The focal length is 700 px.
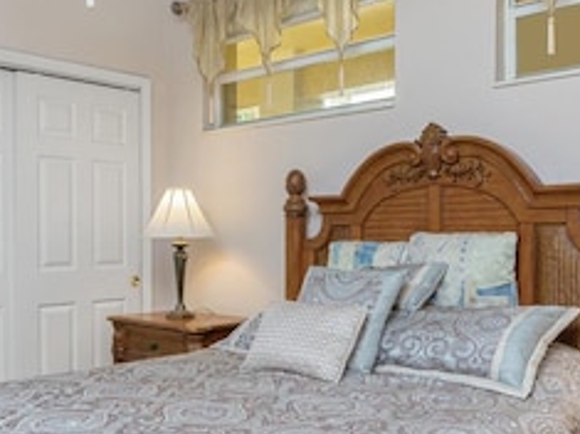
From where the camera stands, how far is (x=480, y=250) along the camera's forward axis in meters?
2.64

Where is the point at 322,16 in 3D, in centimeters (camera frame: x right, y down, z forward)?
(16, -99, 355)

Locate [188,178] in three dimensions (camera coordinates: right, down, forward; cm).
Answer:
(-62, -22, 427)

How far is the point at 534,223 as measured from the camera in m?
2.67

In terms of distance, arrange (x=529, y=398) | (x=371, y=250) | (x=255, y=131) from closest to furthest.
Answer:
(x=529, y=398), (x=371, y=250), (x=255, y=131)

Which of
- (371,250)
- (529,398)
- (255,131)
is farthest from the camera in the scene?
(255,131)

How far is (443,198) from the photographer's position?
293cm

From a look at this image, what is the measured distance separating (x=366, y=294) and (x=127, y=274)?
7.09 feet

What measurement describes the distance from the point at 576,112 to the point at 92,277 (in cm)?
270

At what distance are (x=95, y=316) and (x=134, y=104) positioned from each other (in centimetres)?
129

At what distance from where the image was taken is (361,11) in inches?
136

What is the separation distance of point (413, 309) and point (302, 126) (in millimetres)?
1447

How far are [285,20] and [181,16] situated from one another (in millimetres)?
851

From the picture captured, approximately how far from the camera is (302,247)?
11.3 ft

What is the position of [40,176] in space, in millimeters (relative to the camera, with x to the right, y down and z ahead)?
(-1361, -214, 3834)

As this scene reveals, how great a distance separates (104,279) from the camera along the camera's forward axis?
161 inches

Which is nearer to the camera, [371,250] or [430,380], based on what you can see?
[430,380]

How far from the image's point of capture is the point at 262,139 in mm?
3824

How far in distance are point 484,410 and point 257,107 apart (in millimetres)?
2540

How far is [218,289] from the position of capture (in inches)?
159

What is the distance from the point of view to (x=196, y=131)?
4.22 metres

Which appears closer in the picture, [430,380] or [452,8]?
[430,380]

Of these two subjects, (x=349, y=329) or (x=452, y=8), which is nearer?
(x=349, y=329)
